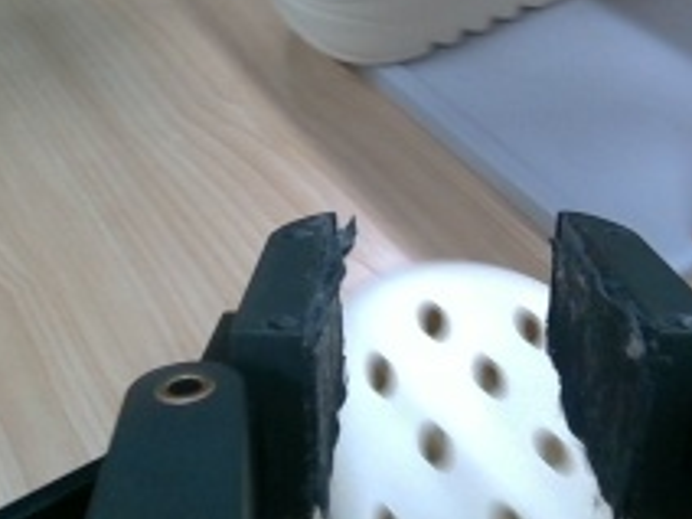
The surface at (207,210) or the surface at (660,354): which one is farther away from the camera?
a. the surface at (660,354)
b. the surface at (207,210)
b. the surface at (207,210)
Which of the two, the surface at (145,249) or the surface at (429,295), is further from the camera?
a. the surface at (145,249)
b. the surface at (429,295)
a. the surface at (145,249)
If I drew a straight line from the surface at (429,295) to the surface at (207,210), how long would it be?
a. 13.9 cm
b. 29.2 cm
a. 13.9 cm
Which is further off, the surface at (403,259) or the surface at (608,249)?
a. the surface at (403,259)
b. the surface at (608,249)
a. the surface at (403,259)
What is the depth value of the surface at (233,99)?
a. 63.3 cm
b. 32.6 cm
b. 32.6 cm
